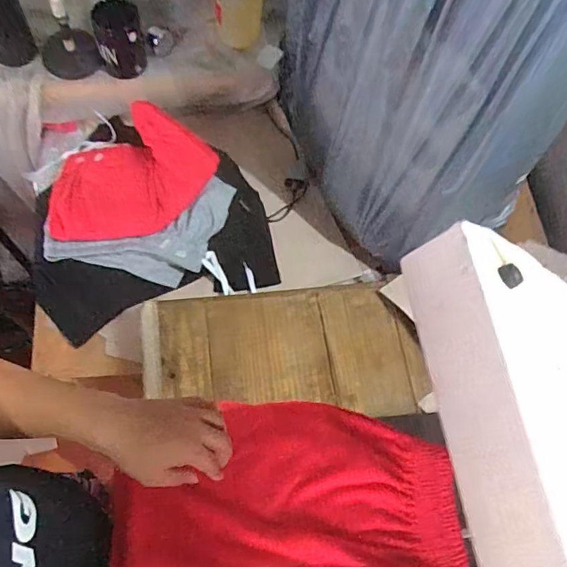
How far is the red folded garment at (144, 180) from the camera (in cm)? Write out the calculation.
Edges: (53, 239), (188, 130)
True size: about 32.1 cm
Size in the image = sqrt((188 - 53)^2 + (239 - 130)^2) = 174 px
Focal length: about 490 px
Depth = focal length * true size / size in the image = 490 * 32.1 / 174 = 90.4 cm
